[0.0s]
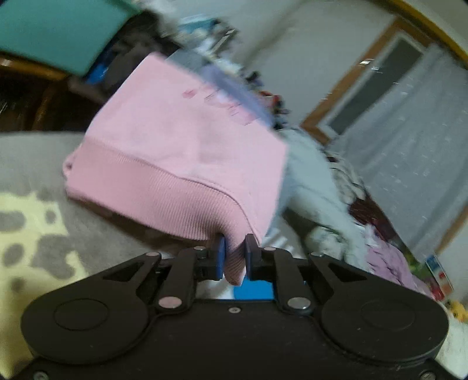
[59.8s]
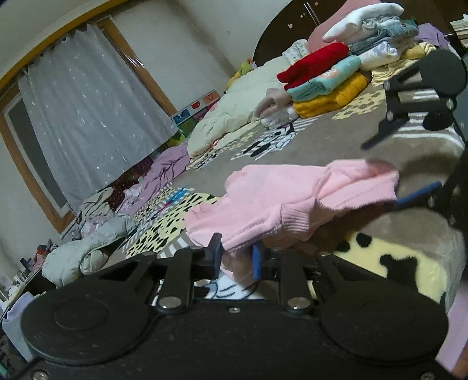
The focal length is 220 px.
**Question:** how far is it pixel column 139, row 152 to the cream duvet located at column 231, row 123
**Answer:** 96.1 cm

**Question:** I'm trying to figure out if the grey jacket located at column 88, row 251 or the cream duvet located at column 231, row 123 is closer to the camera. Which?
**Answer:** The grey jacket

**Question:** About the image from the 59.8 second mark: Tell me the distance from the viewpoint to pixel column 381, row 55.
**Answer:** 38.7 cm

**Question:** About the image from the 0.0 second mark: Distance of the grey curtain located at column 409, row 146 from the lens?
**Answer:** 116.6 cm

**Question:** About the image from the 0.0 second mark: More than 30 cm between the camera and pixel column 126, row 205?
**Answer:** No

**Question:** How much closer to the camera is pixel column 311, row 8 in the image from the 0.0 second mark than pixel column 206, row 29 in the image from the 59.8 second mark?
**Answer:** 39.9 cm

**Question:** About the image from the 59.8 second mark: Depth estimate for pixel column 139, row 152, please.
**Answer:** 171.1 cm

